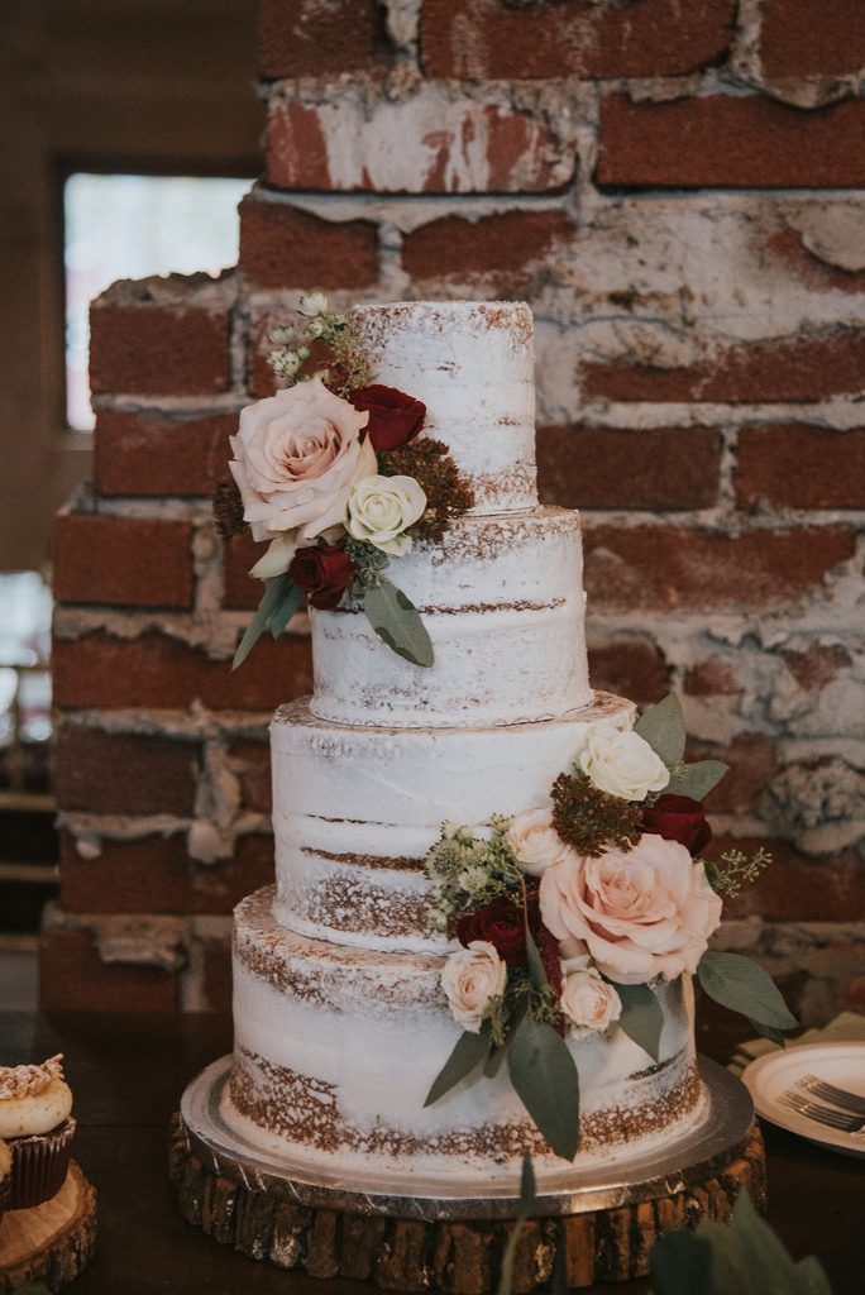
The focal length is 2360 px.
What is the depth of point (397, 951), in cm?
128.2
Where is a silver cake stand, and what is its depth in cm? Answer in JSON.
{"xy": [472, 1193], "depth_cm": 122.7}
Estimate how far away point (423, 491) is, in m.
1.260
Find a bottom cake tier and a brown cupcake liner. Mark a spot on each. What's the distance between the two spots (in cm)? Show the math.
Bottom cake tier: at (390, 1055), depth ≈ 126.4 cm
Brown cupcake liner: at (39, 1165), depth ≈ 124.1 cm
Gap in the image plane ≈ 19.2 cm
Depth gap = 126.4 − 124.1 = 2.3 cm
Distance = √(gap in the image plane² + depth gap²) = √(19.2² + 2.3²) = 19.3 cm
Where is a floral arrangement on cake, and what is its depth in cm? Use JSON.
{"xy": [589, 917], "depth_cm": 121.6}
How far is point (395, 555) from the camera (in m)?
1.267
